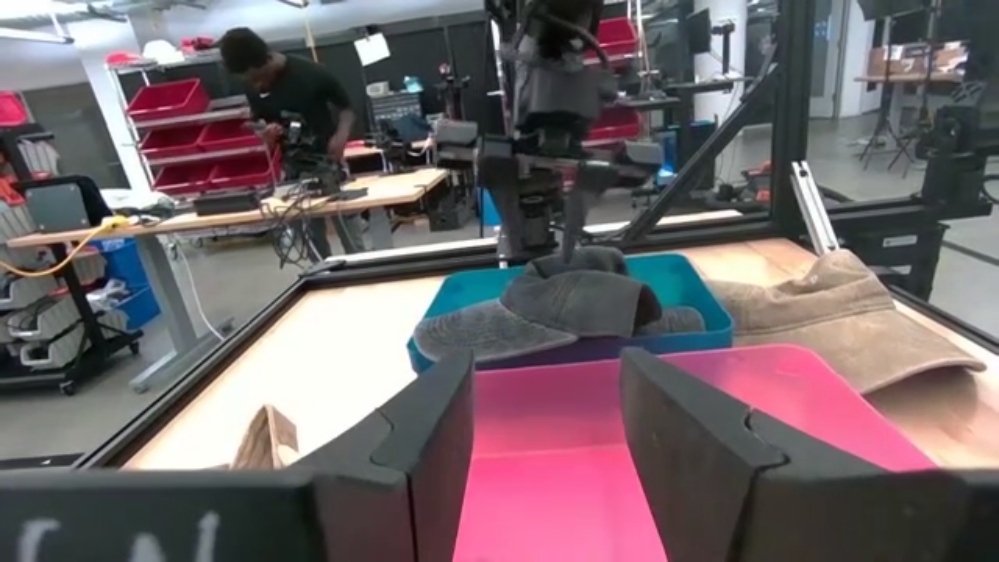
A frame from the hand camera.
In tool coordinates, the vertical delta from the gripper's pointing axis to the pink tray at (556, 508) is 0.190 m down.
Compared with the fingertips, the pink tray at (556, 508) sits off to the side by 0.023 m right.
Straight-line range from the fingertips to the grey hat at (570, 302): 0.269 m.
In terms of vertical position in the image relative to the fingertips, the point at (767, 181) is further up.
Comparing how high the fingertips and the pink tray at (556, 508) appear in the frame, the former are higher.
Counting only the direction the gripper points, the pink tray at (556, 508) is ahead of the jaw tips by 0.160 m.
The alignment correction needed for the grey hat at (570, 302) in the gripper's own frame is 0.038 m right and 0.084 m down.
